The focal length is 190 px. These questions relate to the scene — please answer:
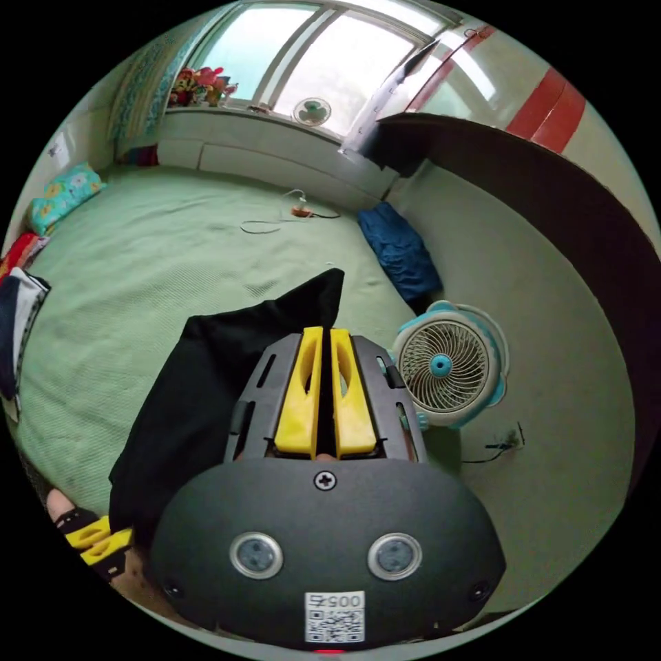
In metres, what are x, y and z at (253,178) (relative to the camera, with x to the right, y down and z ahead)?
(-0.536, -1.058, 1.003)

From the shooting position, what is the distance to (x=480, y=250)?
2.065ft

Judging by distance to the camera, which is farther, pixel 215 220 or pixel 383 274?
pixel 383 274

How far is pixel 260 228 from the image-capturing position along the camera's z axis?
2.251ft

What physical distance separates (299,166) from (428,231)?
93.6 cm

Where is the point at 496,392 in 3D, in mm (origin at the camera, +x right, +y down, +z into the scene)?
(342, 124, 300)

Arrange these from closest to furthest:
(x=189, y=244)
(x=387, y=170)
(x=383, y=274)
(x=189, y=244), (x=383, y=274), (x=387, y=170)

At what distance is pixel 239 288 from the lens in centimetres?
47.3

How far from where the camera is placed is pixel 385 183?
3.719 feet

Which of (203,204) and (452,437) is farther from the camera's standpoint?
(203,204)

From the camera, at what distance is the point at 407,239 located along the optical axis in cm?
85.2

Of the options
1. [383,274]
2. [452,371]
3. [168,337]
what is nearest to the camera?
[168,337]

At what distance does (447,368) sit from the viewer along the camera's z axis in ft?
1.244

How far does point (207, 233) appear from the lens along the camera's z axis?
0.545 metres

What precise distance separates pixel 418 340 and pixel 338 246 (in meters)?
0.602

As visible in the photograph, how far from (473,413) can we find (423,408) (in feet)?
0.387

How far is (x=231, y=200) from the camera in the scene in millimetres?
742

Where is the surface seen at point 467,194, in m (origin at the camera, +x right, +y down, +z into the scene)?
(0.665, -0.675, 0.647)

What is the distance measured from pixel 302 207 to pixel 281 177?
47.6cm

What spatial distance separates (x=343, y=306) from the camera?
60.7 centimetres

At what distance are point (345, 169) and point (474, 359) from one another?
4.529 feet

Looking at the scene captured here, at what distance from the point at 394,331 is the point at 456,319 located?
0.275 m
